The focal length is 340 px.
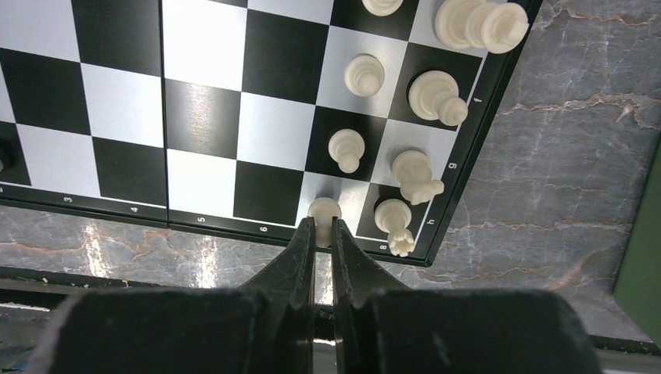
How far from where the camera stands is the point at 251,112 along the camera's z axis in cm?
14.4

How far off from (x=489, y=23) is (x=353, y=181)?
3.37 inches

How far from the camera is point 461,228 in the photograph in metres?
0.19

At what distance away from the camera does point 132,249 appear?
0.650ft

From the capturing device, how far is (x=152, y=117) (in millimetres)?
145

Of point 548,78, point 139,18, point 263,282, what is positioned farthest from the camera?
point 548,78

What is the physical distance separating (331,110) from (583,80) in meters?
0.12

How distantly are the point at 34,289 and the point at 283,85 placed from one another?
0.705 feet

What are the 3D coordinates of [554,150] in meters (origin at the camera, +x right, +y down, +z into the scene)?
(0.115, -0.019, 0.172)

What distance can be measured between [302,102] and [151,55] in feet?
0.21

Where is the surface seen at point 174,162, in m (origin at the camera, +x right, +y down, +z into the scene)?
(-0.072, -0.011, 0.155)

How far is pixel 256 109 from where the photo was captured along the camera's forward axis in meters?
0.14

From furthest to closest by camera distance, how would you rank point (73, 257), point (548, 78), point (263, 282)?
point (73, 257) → point (548, 78) → point (263, 282)

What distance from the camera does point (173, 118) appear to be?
0.476 ft

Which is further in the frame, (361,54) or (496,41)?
(361,54)

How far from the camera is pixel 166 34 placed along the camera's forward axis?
0.13 metres

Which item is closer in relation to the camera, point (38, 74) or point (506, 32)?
point (506, 32)

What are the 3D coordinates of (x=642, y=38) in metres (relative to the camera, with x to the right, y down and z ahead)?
(0.137, -0.065, 0.148)

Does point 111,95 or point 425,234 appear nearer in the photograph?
point 111,95

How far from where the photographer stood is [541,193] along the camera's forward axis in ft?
0.60

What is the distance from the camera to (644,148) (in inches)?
6.77

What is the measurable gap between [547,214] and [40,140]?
0.26 meters

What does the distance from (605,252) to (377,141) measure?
16.6cm
